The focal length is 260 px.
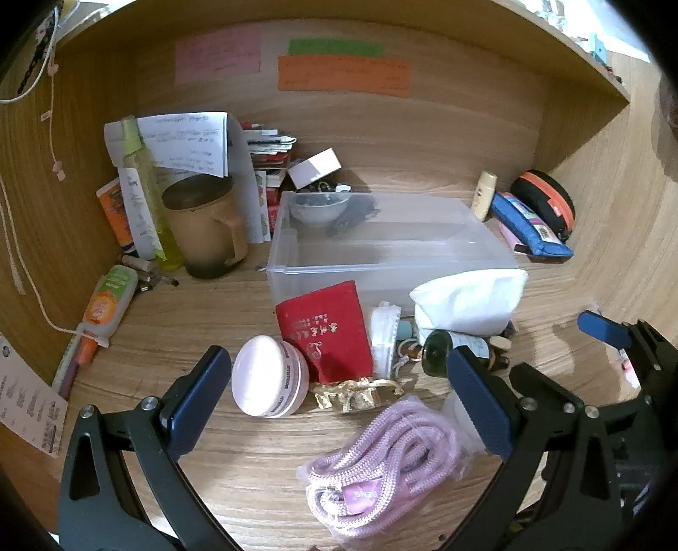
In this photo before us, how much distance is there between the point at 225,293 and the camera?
0.286 metres

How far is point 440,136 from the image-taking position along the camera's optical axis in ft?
1.280

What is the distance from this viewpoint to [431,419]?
0.157m

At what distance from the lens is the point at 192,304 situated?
27.0 cm

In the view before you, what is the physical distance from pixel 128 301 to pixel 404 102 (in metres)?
0.497

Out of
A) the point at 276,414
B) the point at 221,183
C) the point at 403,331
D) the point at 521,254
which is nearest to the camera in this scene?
the point at 276,414

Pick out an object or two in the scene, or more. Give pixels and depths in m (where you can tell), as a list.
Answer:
- gold bag (351, 396): 0.171 m
- yellow bottle (148, 186): 0.234 m
- small bowl (320, 208): 0.345 m
- bagged pink rope (381, 471)
- pink-lidded jar (266, 377): 0.159 m
- clear plastic bin (393, 254)

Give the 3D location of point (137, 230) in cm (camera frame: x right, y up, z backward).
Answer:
(-29.6, 6.5, -29.4)

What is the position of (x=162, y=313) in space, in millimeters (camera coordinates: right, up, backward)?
(-207, -45, -253)

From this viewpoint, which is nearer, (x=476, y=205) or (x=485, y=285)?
(x=485, y=285)

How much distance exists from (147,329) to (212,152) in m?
0.205

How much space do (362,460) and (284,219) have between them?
0.778 ft

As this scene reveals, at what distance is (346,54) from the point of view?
29.1 cm

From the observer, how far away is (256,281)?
11.98 inches

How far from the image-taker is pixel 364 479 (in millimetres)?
126

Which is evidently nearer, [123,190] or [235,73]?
[123,190]

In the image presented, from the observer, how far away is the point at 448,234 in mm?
381

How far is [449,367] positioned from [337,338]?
0.090m
